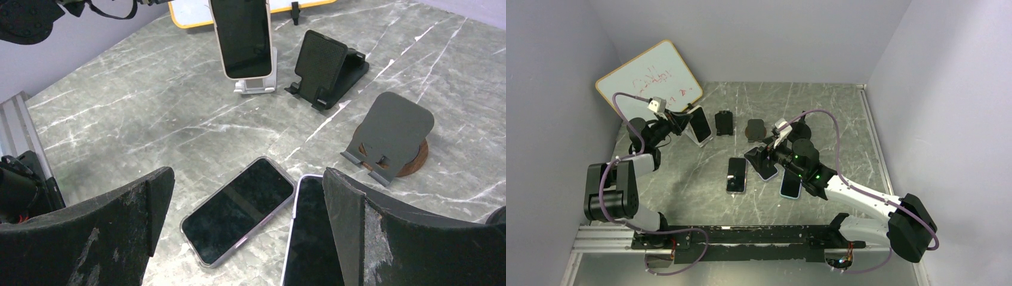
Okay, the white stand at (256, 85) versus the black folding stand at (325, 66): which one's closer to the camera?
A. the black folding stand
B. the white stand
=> A. the black folding stand
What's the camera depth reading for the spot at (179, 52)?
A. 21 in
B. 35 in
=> A. 21 in
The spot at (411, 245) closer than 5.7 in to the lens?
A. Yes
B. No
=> A. Yes
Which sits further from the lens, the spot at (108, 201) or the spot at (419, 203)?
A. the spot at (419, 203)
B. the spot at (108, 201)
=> A. the spot at (419, 203)
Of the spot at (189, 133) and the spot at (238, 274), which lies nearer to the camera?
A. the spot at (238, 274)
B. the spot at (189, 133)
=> A. the spot at (238, 274)
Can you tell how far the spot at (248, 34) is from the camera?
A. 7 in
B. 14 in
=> B. 14 in
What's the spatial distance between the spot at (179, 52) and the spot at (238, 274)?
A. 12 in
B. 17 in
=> B. 17 in
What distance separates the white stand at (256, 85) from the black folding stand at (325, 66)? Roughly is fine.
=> 5 in.
